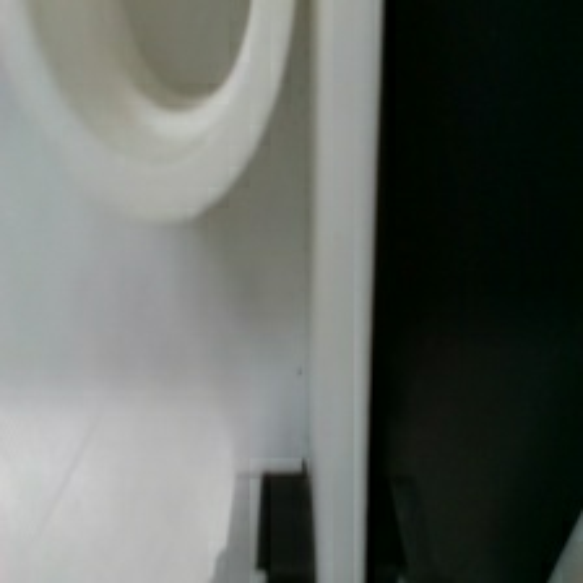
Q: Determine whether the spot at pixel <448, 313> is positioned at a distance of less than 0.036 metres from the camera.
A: no
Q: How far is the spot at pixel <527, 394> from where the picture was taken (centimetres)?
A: 8.7
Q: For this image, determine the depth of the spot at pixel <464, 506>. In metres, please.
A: 0.092
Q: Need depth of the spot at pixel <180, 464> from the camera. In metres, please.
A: 0.109
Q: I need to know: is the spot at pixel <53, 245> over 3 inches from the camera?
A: yes
